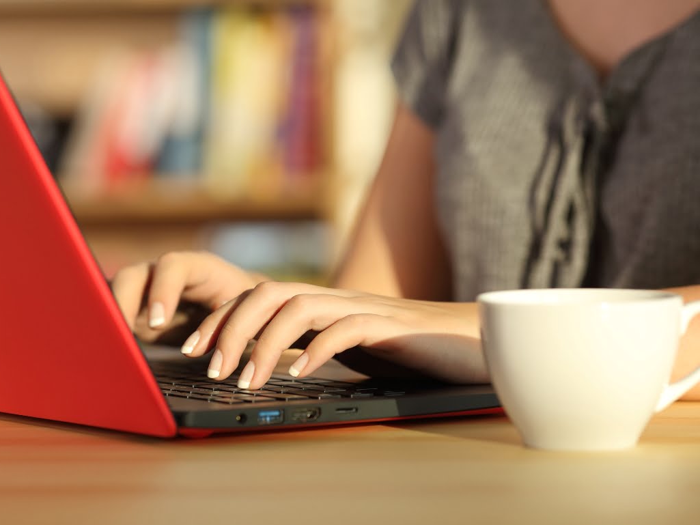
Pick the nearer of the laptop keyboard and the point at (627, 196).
laptop keyboard

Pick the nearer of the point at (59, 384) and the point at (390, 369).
point at (59, 384)

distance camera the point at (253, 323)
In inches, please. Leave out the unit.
27

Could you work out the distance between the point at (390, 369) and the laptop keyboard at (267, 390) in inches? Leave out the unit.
3

